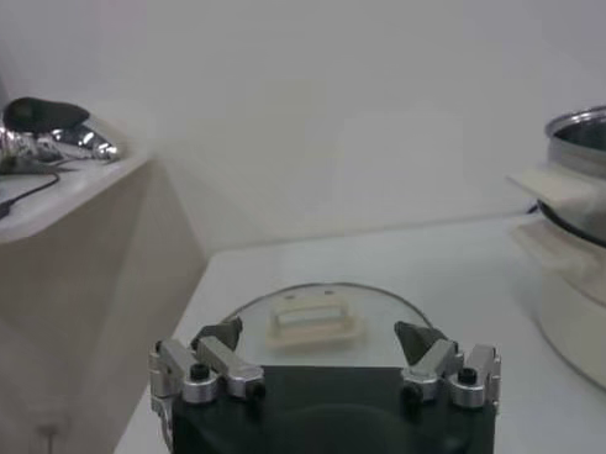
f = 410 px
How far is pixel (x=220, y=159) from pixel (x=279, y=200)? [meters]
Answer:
Approx. 0.127 m
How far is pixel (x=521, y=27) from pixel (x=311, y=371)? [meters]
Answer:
Approx. 0.653 m
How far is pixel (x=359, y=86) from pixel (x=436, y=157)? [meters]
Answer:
Approx. 0.178 m
